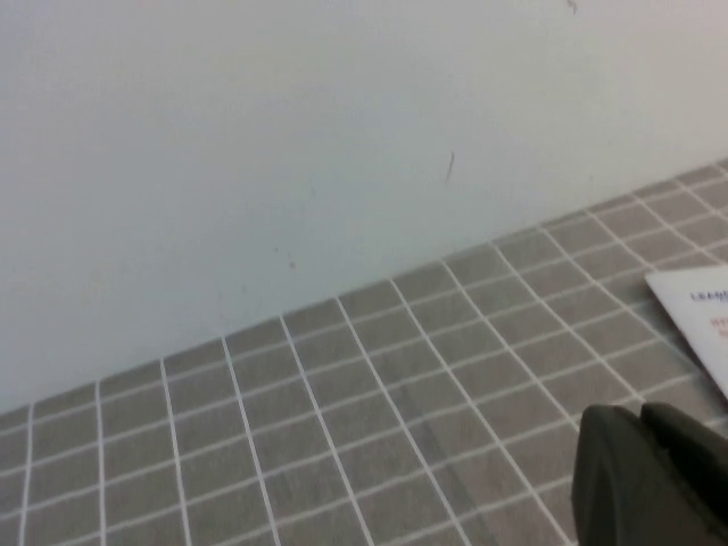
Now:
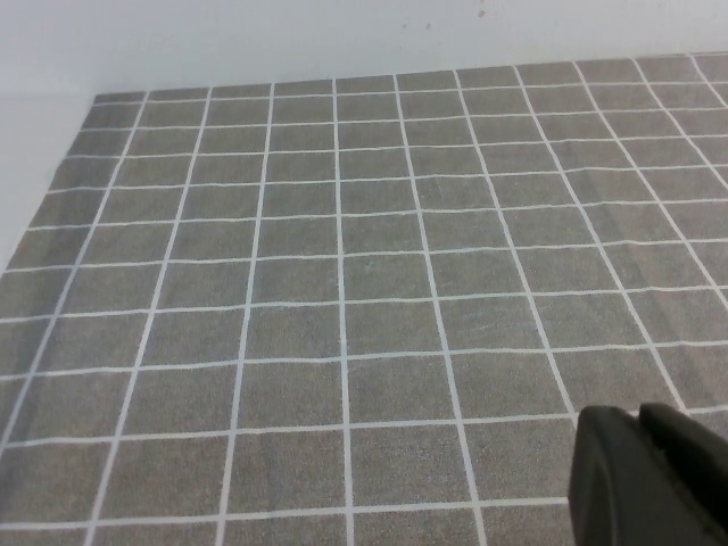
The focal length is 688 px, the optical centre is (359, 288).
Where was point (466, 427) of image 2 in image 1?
out of view
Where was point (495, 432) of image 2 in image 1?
out of view
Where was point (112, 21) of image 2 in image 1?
out of view
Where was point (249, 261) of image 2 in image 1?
out of view
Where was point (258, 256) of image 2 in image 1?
out of view
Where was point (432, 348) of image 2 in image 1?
out of view
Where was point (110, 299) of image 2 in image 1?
out of view
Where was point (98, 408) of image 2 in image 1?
out of view
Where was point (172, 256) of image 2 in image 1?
out of view
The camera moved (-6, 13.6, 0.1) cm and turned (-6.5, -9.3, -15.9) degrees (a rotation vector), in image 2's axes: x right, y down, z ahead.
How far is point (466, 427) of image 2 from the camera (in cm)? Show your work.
In image 1: out of view, so can't triangulate
Depth by eye ≈ 30.2 cm
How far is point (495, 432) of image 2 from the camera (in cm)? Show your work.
In image 1: out of view, so can't triangulate
Depth by eye ≈ 30.0 cm
